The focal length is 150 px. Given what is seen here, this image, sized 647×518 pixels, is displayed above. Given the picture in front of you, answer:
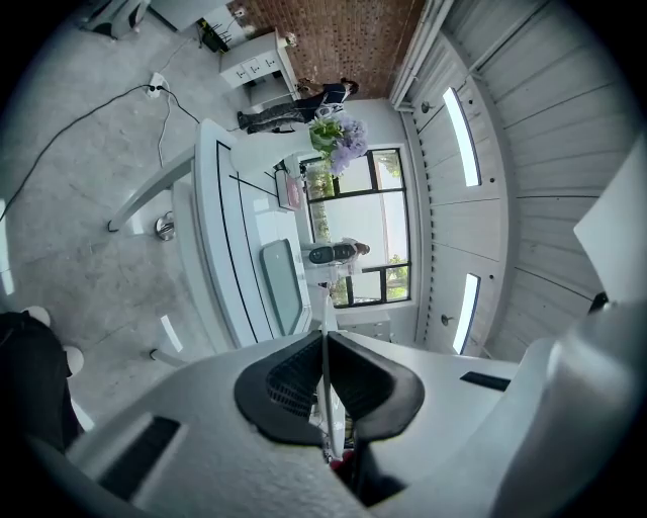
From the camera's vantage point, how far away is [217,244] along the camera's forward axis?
271 millimetres

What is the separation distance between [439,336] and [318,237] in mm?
3522

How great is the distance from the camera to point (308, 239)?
10.309 feet

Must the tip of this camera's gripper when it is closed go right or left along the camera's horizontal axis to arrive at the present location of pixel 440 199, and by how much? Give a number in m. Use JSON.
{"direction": "right", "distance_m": 2.142}

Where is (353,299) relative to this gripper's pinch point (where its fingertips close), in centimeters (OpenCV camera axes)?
(74.9, 106.0, 364.8)

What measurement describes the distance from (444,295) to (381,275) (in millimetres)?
1456

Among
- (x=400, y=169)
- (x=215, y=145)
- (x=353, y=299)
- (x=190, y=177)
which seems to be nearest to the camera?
(x=190, y=177)

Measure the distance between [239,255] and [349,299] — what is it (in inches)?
146.59

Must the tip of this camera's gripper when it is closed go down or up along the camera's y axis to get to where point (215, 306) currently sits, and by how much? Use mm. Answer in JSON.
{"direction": "down", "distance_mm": 57}

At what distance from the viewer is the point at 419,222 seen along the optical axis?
291.0 cm

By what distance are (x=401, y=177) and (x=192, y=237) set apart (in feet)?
12.619

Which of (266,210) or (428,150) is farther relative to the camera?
(428,150)

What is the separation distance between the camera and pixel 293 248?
75.3cm

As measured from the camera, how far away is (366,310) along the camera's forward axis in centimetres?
349.3

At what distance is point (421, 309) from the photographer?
3170mm

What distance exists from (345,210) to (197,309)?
3308mm

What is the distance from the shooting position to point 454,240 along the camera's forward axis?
6.877ft

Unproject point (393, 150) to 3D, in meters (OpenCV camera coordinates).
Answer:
(1.596, -2.416, 2.881)

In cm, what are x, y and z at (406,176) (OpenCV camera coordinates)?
(181.6, -174.1, 286.5)

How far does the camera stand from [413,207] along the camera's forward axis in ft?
9.383

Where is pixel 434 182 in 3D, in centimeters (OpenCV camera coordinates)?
(212.3, -141.7, 238.4)

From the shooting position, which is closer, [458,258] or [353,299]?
[458,258]

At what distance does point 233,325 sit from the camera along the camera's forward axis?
0.919 ft

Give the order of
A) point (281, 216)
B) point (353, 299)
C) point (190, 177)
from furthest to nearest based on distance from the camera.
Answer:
point (353, 299) → point (281, 216) → point (190, 177)

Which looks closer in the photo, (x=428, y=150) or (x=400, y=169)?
(x=428, y=150)

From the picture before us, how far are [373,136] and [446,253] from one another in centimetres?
276.5

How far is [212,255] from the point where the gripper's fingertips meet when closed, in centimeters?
26.9
